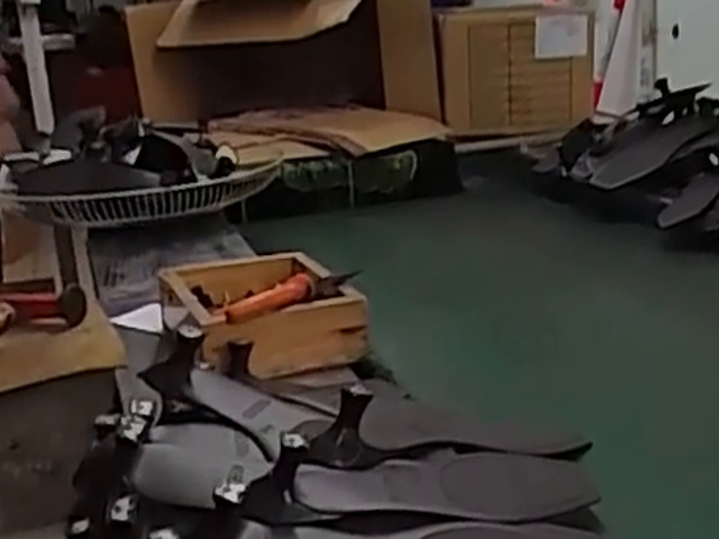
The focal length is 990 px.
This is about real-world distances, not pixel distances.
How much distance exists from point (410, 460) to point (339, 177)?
128.4 cm

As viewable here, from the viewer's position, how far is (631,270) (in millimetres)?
1269

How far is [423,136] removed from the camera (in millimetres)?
2003

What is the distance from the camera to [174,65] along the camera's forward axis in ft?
7.779

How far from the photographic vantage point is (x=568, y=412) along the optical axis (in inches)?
41.95

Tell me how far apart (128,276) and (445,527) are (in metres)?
0.746

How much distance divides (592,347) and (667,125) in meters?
0.782

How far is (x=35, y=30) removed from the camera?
1606 millimetres

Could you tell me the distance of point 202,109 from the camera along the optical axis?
8.280 ft

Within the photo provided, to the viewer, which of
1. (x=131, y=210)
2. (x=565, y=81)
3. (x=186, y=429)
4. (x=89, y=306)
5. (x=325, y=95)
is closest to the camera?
(x=186, y=429)

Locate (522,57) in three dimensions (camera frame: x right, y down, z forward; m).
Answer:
(0.349, -0.454, 2.110)

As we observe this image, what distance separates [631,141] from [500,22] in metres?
0.480

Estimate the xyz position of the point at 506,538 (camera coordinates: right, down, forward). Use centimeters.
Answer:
(8.6, 15.7, 57.5)

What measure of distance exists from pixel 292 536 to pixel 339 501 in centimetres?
3.7

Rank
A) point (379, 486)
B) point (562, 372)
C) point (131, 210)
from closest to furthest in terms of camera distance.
point (379, 486) → point (562, 372) → point (131, 210)

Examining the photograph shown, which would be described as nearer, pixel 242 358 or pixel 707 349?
pixel 242 358

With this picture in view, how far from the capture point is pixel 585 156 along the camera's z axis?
1.703 meters

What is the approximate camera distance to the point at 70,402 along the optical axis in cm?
85.3

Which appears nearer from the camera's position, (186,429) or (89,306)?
(186,429)

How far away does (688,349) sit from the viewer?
1.064 metres

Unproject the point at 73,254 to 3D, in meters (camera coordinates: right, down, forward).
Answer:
(-0.455, -0.024, 1.596)

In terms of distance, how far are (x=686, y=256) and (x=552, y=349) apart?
29.9 cm

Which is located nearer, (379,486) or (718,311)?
(379,486)
